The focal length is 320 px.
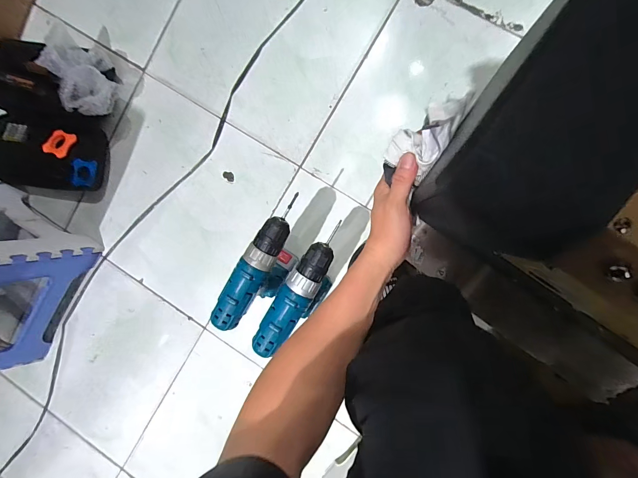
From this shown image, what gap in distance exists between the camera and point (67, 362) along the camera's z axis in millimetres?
759

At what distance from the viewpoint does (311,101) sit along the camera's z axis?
63.5 centimetres

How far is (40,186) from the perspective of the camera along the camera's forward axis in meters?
0.765

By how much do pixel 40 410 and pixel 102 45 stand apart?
83.9 cm

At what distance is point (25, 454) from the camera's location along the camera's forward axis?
78.7 cm

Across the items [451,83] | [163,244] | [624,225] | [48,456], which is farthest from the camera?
[48,456]

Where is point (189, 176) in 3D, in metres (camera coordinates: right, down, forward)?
(-0.276, -0.134, 0.689)

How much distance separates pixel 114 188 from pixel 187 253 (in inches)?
9.05

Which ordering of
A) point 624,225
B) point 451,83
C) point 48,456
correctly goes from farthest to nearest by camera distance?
1. point 48,456
2. point 451,83
3. point 624,225

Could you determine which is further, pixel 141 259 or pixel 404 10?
pixel 141 259

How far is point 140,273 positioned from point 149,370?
22.5 centimetres

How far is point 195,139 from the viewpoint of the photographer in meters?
0.677

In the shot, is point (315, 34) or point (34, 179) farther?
point (34, 179)

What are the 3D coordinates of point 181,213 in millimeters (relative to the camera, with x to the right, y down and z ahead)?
(-290, -55, 686)

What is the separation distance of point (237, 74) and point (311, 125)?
189 mm

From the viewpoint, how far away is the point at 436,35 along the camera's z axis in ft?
1.955

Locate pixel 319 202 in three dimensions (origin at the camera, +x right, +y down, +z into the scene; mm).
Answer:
(1, -74, 650)

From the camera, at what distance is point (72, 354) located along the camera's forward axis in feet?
2.479

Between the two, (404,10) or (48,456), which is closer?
(404,10)

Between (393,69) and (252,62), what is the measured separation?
28.0 cm

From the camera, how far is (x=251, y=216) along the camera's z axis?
0.669m

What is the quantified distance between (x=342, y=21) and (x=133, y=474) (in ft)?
3.519

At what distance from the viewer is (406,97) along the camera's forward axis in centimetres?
59.6
